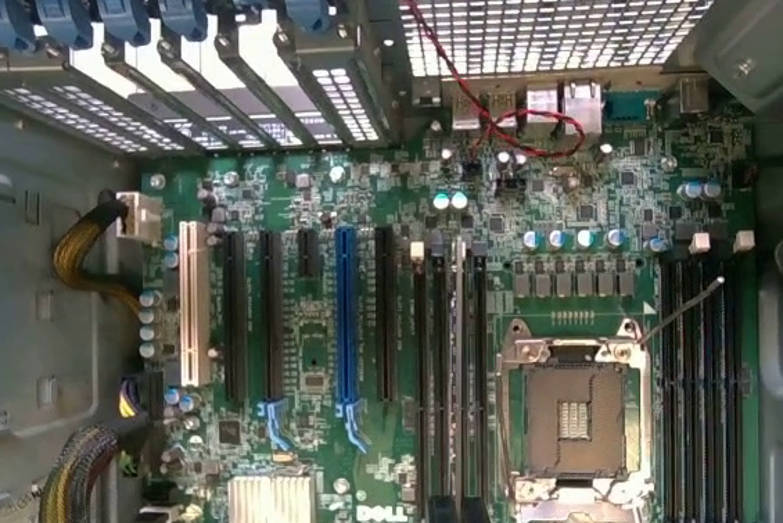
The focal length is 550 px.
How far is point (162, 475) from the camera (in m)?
0.297
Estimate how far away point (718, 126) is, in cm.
27.3
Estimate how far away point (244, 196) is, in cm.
29.4
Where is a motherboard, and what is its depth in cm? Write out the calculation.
Position in the image: (381, 329)
Edge pixels: (147, 367), (757, 359)
Size in pixels = sqrt((757 - 147)^2 + (367 - 359)^2) = 610 px
Actual size: about 31.9 cm
Depth = focal length * actual size / size in pixels = 550 * 31.9 / 610 = 28.8 cm
